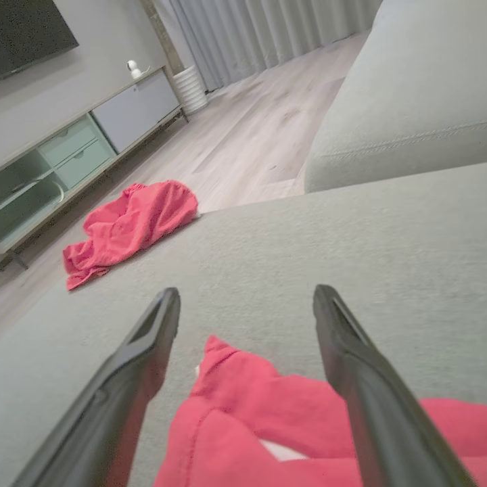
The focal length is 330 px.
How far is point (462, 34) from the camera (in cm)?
60.8
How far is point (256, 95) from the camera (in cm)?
269.5
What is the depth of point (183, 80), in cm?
305.8
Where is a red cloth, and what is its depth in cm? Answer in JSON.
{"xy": [152, 208], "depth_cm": 46.2}
